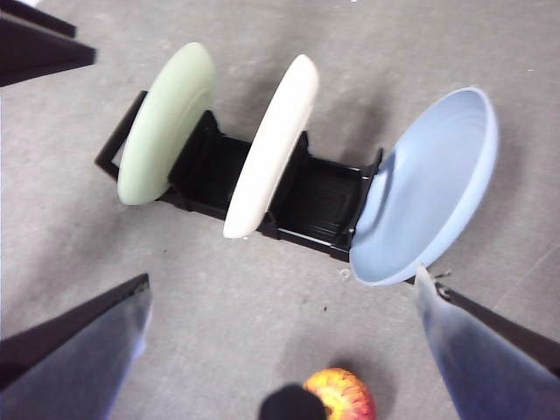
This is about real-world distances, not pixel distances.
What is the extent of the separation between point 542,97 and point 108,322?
556mm

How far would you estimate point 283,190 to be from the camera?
454mm

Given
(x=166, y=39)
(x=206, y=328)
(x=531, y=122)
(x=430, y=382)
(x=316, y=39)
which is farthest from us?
(x=166, y=39)

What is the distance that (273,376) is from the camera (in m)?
0.407

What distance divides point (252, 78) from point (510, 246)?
0.417 m

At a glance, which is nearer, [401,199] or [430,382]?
[430,382]

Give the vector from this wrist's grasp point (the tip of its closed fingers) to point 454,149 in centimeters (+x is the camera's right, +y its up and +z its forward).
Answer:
(15.3, 8.0, 22.8)

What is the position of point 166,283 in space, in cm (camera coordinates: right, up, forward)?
(-14.6, -9.2, 48.1)

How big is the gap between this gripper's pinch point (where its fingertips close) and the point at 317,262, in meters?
0.327

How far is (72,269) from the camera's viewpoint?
1.700ft

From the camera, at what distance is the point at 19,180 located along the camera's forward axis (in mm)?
606

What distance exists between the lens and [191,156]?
1.608 feet

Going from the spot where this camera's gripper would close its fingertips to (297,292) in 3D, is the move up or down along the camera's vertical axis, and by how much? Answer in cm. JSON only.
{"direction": "down", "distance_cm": 6.9}

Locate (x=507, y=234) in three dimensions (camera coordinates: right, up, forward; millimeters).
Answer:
(236, -27, 426)

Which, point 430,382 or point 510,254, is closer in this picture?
point 430,382

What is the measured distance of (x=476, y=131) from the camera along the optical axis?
33.1 cm

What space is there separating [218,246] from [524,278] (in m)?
0.339

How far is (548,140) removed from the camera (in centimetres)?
46.2

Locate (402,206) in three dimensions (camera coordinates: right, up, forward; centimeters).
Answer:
(12.3, 0.2, 41.8)

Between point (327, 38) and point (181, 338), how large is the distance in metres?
0.472

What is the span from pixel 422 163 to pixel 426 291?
1.066ft

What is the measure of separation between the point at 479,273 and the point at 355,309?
13.4 centimetres

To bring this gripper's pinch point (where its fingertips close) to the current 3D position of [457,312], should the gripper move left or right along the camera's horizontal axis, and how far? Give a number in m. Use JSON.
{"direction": "right", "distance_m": 0.041}

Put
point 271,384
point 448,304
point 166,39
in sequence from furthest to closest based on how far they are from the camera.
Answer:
point 166,39
point 271,384
point 448,304

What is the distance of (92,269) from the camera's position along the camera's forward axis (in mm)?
512

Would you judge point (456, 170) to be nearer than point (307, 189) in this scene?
Yes

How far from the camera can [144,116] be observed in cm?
36.5
